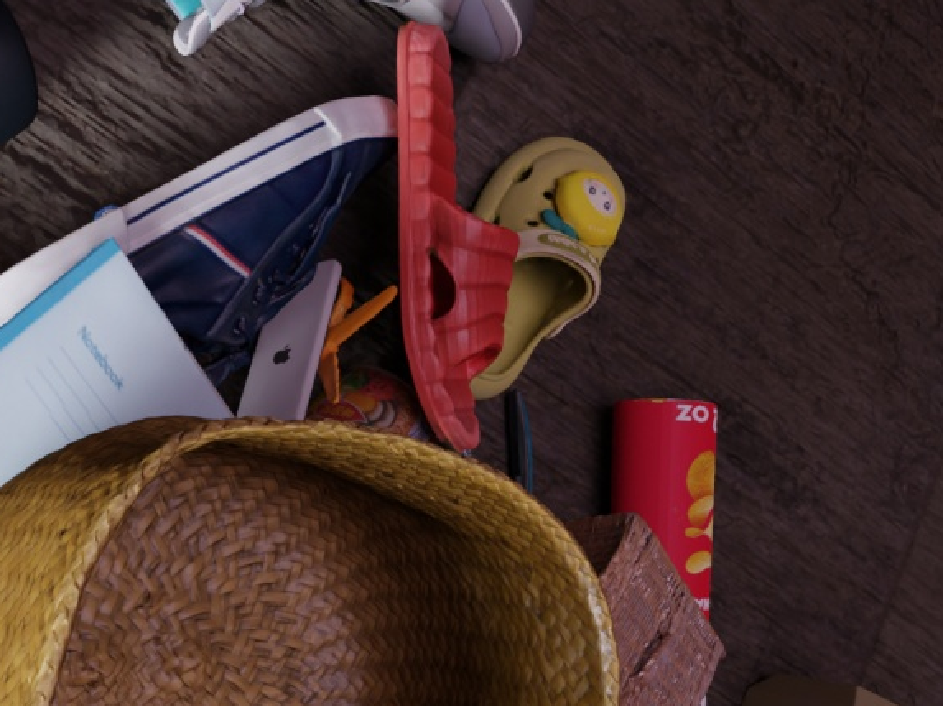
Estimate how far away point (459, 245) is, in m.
0.836
